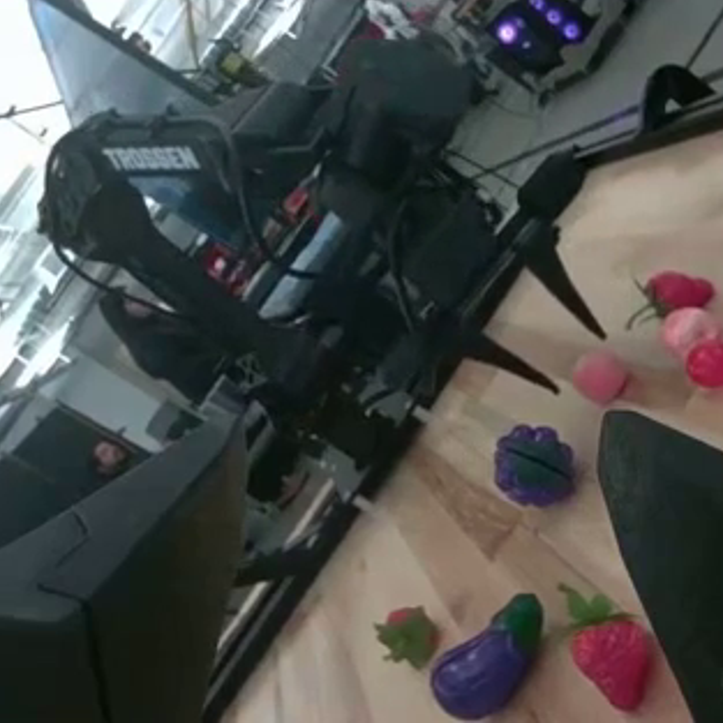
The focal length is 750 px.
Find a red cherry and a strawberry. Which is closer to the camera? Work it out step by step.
Red cherry: at (712, 361), depth: about 37.7 cm
Strawberry: at (610, 640), depth: about 31.2 cm
Compare the depths: 31.2 < 37.7
Closer: strawberry
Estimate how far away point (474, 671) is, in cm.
37.7
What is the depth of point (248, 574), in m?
0.748
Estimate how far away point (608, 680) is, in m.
0.310
